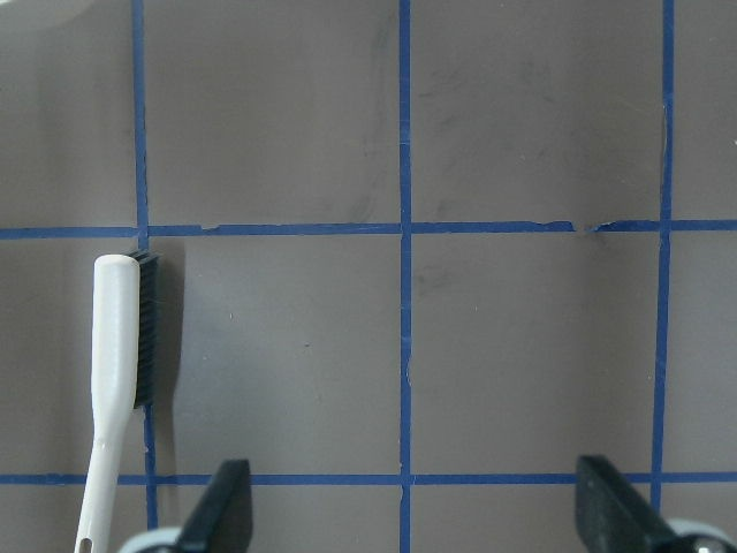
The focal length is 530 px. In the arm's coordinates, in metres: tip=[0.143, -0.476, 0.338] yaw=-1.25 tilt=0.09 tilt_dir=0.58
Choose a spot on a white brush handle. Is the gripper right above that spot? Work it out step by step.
White brush handle: pixel (116, 271)
Going straight down, the gripper lands at: (393, 335)
Error right in the image ≈ -0.229 m
Error up in the image ≈ 0.062 m
Image right, in the arm's axes = (cos(yaw), sin(yaw)) = (cos(-1.25), sin(-1.25)) = (0.315, -0.949)
Image up, in the arm's axes = (-sin(yaw), cos(yaw)) = (0.949, 0.315)
Move = error right × image right + error up × image up = -0.229 × (0.315, -0.949) + 0.062 × (0.949, 0.315) = (-0.013, 0.237) m
Target = tip + move = (0.143, -0.476) + (-0.013, 0.237) = (0.130, -0.239) m
Length of the move = √((-0.013)² + 0.237²) = 0.237 m
Lined up (within 0.02 m)? 0.237 ≥ 0.02, so no
